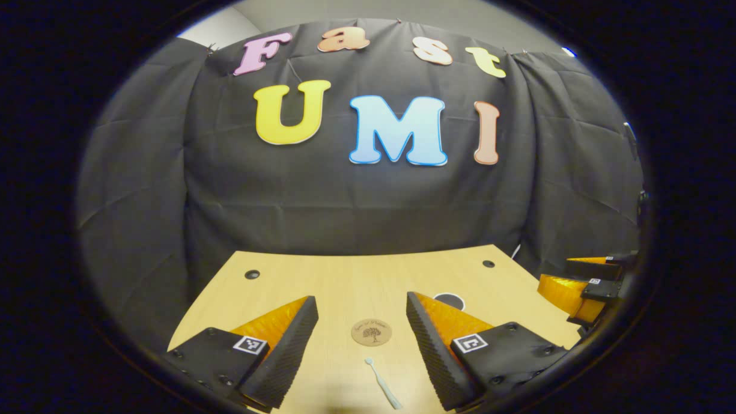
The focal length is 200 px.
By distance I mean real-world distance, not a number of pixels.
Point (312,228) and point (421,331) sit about seventy-three centimetres from each other.
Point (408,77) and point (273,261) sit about one hundred two centimetres from each other.
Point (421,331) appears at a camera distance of nine centimetres.
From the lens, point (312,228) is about seventy-seven centimetres away.
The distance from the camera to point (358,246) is seventy-nine centimetres.
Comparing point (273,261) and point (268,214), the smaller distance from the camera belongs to point (273,261).
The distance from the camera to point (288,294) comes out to forty-six centimetres.
